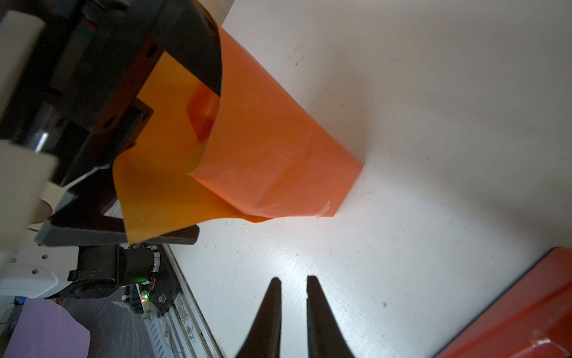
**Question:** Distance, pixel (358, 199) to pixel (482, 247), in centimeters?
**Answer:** 12 centimeters

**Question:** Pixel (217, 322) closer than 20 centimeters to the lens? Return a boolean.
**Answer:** False

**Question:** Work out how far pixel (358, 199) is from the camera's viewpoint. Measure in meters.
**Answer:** 0.25 meters

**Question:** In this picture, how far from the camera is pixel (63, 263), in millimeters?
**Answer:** 291 millimeters

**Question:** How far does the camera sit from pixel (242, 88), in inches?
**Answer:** 4 inches

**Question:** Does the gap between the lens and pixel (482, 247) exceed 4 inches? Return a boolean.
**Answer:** True

